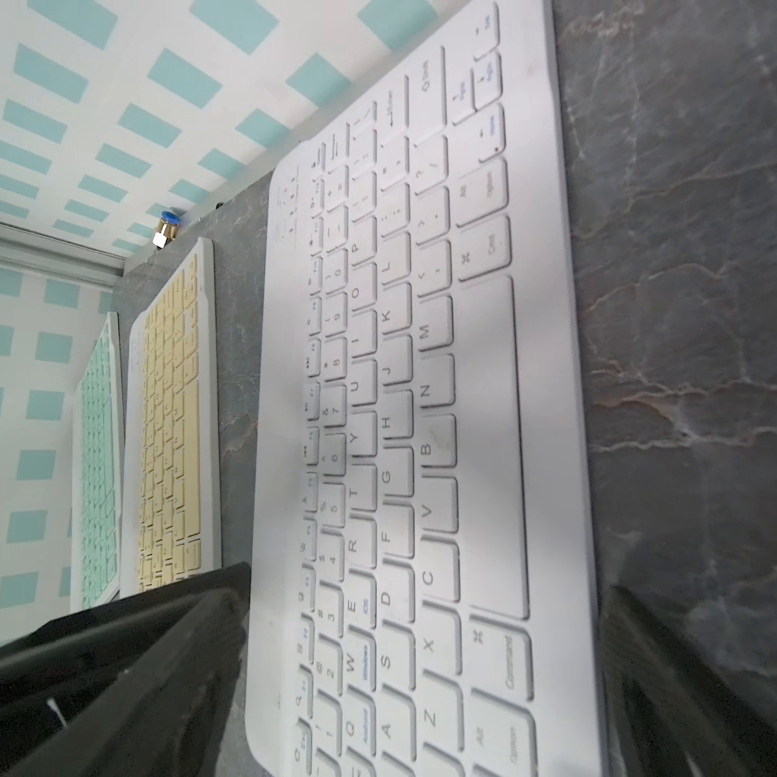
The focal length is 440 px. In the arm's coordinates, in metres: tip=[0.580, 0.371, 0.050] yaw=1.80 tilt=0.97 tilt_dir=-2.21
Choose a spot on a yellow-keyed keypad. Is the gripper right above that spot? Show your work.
Yellow-keyed keypad: pixel (168, 562)
Spot straight below the gripper: (496, 599)
Offset right in the image ≈ -0.236 m
Offset up in the image ≈ -0.019 m (measured parallel to the ground, though from here the point appears above the landing spot)
Image right, in the arm's axes = (cos(yaw), sin(yaw)) = (cos(1.80), sin(1.80)) = (-0.227, 0.974)
Image up, in the arm's axes = (-sin(yaw), cos(yaw)) = (-0.974, -0.227)
Move = offset right × image right + offset up × image up = -0.236 × (-0.227, 0.974) + (-0.019) × (-0.974, -0.227) = (0.072, -0.226) m
Goal = tip + move = (0.580, 0.371) + (0.072, -0.226) = (0.652, 0.145) m
Length of the move = √(0.072² + (-0.226)²) = 0.237 m
Lined up (within 0.02 m)? 0.237 ≥ 0.02, so no
